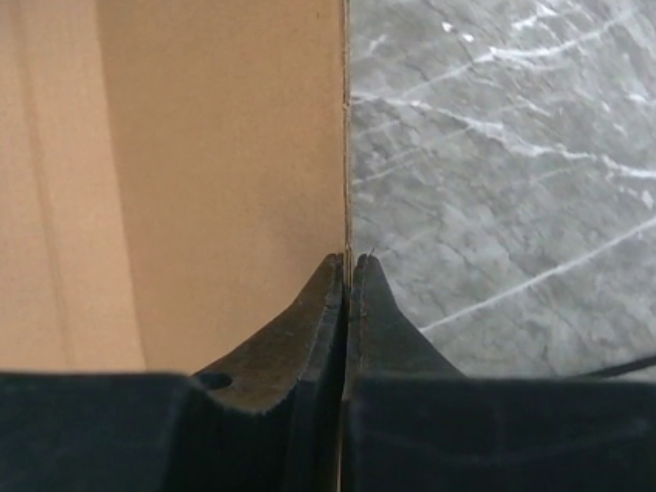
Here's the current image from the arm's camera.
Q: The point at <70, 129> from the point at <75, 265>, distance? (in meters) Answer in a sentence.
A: The distance from the point at <70, 129> to the point at <75, 265> is 0.054 meters.
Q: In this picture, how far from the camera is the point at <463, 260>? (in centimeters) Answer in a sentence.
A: The camera is separated from the point at <463, 260> by 27.7 centimeters.
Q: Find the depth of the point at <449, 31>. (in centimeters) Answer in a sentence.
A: The distance between the lens and the point at <449, 31> is 25.4 centimeters.
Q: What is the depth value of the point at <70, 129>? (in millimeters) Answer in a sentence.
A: The estimated depth of the point at <70, 129> from the camera is 241 millimeters.
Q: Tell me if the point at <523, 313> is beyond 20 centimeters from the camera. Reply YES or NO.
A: YES
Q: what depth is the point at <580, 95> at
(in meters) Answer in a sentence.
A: Measured from the camera, the point at <580, 95> is 0.270 meters away.
